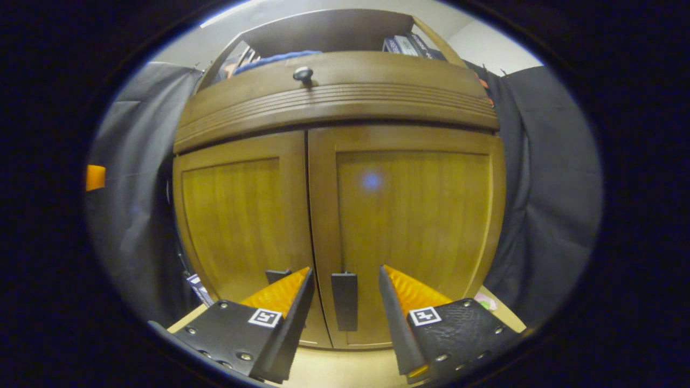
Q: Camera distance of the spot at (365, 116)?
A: The depth is 0.160 metres.
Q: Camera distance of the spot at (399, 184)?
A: The depth is 0.181 metres.
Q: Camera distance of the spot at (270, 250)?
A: The depth is 0.209 metres.
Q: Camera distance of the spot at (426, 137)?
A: The depth is 0.165 metres.
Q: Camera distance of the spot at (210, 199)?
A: The depth is 0.204 metres.
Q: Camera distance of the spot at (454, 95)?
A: The depth is 0.144 metres.
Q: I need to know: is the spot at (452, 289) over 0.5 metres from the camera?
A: No
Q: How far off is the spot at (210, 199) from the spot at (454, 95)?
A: Looks like 0.374 metres.
